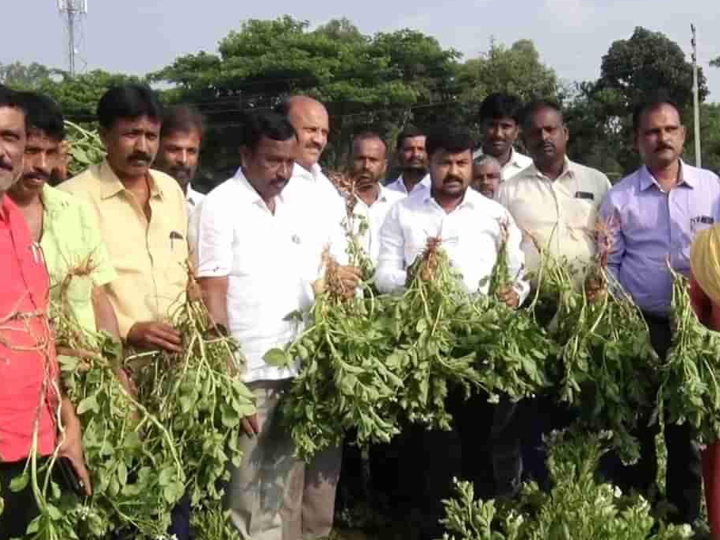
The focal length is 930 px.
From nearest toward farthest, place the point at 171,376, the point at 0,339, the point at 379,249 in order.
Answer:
1. the point at 0,339
2. the point at 171,376
3. the point at 379,249

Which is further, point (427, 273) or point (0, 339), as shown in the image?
point (427, 273)

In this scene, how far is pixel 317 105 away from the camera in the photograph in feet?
18.4

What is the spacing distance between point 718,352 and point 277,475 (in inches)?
79.4

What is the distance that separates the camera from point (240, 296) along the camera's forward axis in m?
4.10

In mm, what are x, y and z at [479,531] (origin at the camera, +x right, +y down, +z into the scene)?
(506, 1109, 3925)

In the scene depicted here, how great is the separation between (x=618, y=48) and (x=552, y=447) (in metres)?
34.1

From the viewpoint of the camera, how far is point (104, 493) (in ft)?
11.4

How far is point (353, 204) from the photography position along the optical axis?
180 inches

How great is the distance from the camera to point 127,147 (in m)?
4.07

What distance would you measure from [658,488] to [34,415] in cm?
317

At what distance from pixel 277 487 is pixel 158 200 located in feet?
4.56

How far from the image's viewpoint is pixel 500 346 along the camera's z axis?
4.16 metres

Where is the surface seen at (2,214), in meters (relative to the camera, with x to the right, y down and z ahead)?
(-1.17, -0.18, 3.13)

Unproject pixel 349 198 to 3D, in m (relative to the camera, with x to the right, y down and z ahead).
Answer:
(-0.05, -0.35, 4.65)

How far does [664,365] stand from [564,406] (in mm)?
792

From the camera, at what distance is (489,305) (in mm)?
4388

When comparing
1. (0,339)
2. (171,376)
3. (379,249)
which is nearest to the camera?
(0,339)

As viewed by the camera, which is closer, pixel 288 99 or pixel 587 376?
pixel 587 376

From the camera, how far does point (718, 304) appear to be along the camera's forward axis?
4176 mm

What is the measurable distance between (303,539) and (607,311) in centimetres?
189

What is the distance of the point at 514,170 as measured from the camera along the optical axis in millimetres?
6395

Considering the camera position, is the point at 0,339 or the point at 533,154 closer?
the point at 0,339
